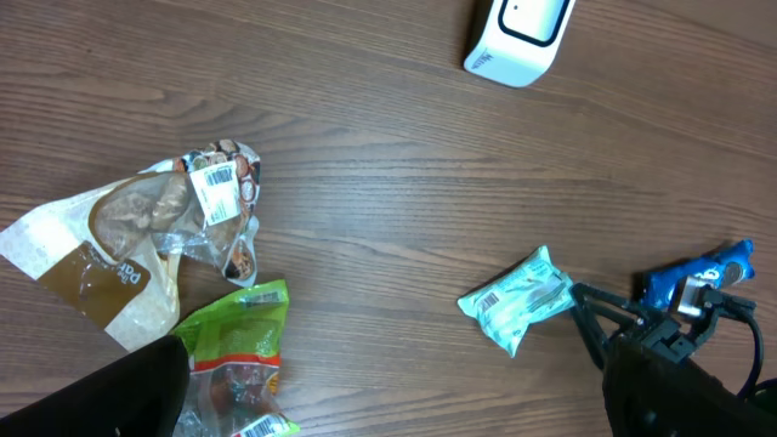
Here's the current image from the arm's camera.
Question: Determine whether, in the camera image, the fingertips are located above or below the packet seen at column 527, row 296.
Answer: Below.

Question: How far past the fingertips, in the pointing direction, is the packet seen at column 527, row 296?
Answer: ~30.6 cm.

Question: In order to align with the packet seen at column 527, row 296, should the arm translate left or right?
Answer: Right.

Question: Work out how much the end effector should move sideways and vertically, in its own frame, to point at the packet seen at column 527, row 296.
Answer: Right by 16.2 cm, then down by 21.4 cm.

